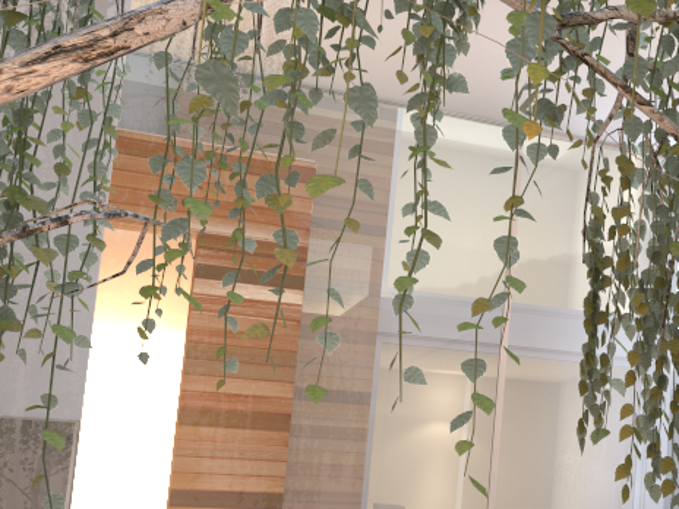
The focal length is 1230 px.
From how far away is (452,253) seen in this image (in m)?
3.49

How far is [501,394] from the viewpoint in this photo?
3440mm

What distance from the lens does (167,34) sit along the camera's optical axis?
1.11m

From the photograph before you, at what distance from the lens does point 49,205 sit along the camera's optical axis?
1.61 m

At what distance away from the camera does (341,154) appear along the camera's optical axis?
11.4ft

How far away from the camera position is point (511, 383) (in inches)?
136

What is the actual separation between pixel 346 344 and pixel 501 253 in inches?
74.0

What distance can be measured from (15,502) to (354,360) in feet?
2.62

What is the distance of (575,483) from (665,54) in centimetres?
194

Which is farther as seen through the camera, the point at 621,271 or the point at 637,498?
the point at 637,498

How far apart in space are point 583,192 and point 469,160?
0.33 m

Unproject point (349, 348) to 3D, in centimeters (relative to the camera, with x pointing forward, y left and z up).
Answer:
(340, -2, -24)

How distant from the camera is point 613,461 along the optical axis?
11.3 ft

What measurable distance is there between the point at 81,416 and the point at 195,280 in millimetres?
404

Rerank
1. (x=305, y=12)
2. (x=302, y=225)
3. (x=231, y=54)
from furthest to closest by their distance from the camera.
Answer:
1. (x=302, y=225)
2. (x=231, y=54)
3. (x=305, y=12)

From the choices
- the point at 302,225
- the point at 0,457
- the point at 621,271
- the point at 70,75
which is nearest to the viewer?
the point at 70,75

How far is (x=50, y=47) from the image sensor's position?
3.46 feet

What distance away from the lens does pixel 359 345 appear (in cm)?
340

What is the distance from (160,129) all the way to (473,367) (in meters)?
2.05

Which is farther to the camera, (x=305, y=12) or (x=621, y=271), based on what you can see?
(x=621, y=271)

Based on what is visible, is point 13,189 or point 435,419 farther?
point 435,419

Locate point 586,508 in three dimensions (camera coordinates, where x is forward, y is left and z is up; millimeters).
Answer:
(3423, -644, -701)

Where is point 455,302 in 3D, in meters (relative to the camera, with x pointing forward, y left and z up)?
(3.46, -0.29, -0.12)
